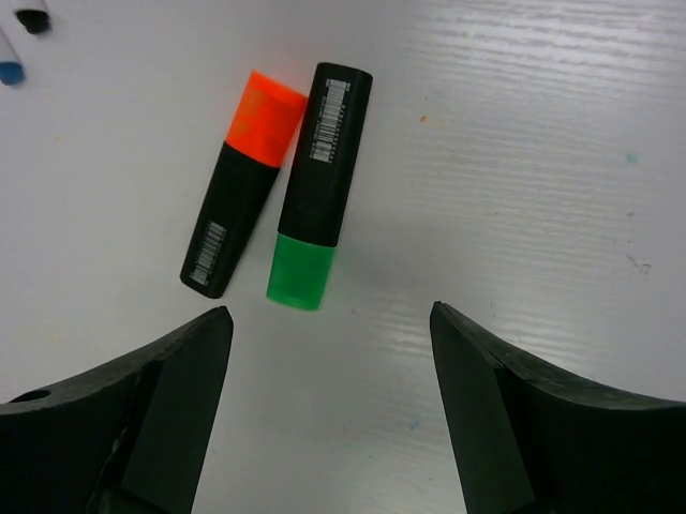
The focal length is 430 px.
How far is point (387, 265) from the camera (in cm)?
19.4
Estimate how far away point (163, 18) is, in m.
0.187
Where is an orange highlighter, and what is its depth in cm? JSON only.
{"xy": [270, 109], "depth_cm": 17.6}
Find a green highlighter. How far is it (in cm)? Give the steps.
Location: (329, 138)
Edges: (291, 307), (345, 66)
Apparent size = sqrt((345 - 291)^2 + (307 - 66)^2) = 247 px
Real size ≈ 10.5 cm
Distance = focal length * real size / apparent size = 430 * 10.5 / 247 = 18.3 cm
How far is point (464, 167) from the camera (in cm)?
17.7
